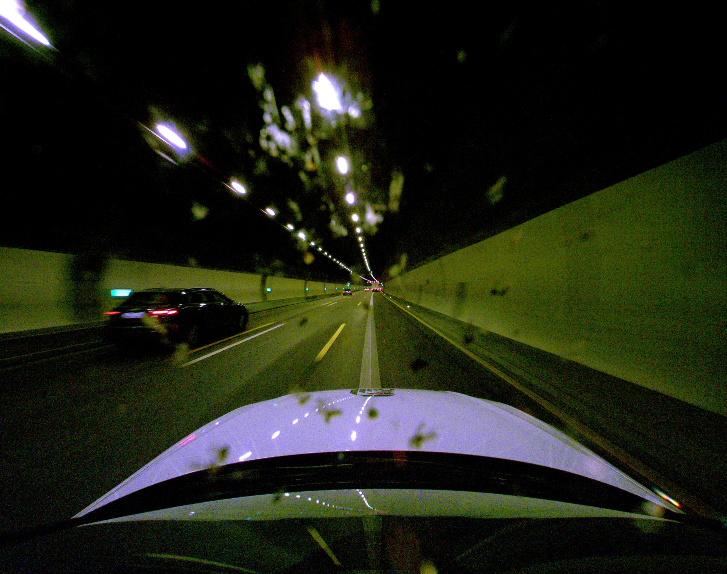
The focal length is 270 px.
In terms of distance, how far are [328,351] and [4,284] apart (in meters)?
12.2

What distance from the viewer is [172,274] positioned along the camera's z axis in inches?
686

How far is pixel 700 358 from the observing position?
3.19m

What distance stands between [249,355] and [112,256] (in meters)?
12.3

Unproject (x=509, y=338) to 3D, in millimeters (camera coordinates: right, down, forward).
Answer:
(3697, 1374, 7135)

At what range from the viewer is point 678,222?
3525mm

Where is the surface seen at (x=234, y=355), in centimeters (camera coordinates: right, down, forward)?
(-302, 156, 614)

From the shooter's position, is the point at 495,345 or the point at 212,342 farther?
the point at 212,342

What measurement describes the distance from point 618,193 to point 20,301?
17.6m

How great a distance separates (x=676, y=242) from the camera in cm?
357

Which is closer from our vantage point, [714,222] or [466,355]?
[714,222]

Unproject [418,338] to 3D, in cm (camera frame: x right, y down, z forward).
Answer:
(149, 156, 807)

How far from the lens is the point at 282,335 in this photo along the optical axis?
8.68 metres

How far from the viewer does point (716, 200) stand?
10.2ft

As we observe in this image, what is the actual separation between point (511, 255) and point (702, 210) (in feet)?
14.6

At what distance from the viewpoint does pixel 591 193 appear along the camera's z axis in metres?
4.71

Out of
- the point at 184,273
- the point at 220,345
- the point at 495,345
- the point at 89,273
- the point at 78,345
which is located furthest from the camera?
the point at 184,273

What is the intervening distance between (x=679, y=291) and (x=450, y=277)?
1013 centimetres

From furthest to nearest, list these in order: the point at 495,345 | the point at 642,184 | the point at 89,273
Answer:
the point at 89,273 → the point at 495,345 → the point at 642,184

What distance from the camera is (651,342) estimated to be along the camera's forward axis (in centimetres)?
377

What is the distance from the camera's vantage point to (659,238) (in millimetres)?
3770

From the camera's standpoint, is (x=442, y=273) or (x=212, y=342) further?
(x=442, y=273)

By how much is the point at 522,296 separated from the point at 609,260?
2680 millimetres
